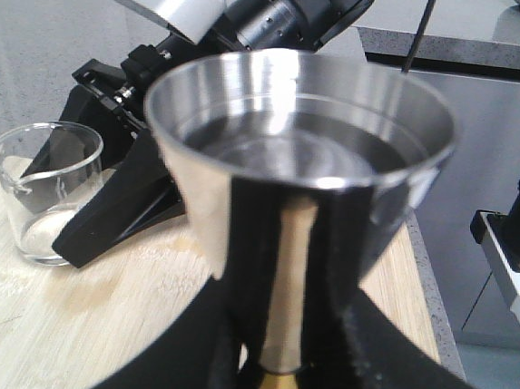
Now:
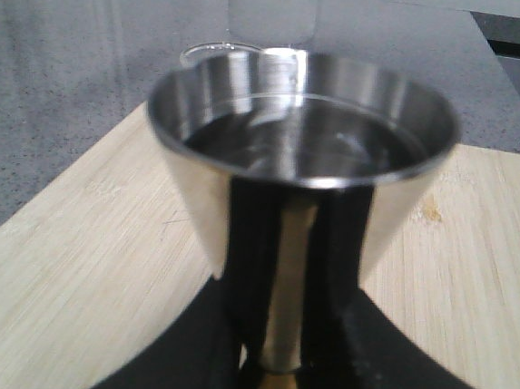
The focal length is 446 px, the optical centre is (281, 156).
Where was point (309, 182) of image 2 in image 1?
moved
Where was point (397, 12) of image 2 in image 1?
hidden
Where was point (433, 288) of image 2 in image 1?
hidden
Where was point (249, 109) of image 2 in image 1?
moved
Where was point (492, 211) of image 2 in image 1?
hidden
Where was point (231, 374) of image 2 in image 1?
on the gripper
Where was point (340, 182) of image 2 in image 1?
moved
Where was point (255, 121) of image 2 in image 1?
moved
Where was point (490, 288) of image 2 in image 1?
hidden
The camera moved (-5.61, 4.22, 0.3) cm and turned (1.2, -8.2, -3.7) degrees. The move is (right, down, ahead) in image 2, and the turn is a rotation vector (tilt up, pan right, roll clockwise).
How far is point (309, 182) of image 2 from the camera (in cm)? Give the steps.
In image 1: it moved, so can't triangulate
Depth by eye ≈ 5.0 cm
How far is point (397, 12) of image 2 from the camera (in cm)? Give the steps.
In image 1: hidden, so can't triangulate
Depth by eye ≈ 66.3 cm
